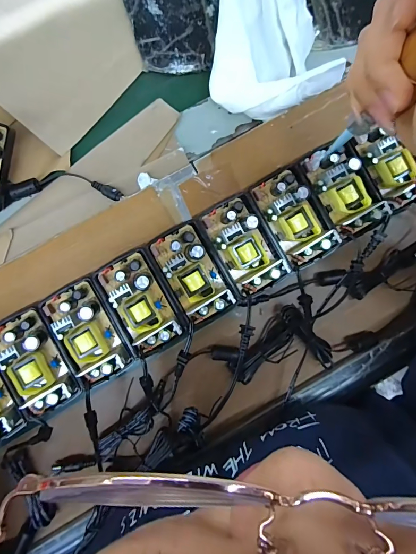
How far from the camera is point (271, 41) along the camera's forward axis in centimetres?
29.9

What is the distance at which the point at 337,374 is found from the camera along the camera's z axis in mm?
341

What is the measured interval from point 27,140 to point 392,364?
1.398 feet

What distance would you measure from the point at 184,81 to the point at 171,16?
6.4 centimetres

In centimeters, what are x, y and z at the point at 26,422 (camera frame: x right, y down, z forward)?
(-14.5, 11.4, 26.8)

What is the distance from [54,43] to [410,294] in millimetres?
445

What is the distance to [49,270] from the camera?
0.897 ft

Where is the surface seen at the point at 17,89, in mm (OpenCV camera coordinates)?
(-187, -184, 299)

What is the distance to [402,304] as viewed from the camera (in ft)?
1.168

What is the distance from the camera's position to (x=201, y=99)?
322mm

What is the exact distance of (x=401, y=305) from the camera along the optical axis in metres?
0.356

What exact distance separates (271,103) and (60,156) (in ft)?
0.676

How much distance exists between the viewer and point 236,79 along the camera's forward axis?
305 mm

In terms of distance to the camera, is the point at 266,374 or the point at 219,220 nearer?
the point at 219,220

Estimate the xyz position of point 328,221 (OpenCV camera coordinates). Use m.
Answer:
(0.102, -0.049, 0.281)

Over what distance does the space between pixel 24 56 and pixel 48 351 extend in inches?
11.13

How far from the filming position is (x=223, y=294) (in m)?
0.262

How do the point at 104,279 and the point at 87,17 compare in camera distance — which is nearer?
the point at 104,279

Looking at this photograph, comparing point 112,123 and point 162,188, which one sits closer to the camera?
point 162,188

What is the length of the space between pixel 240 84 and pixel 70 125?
17.2 cm

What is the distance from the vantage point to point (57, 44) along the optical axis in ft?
0.994
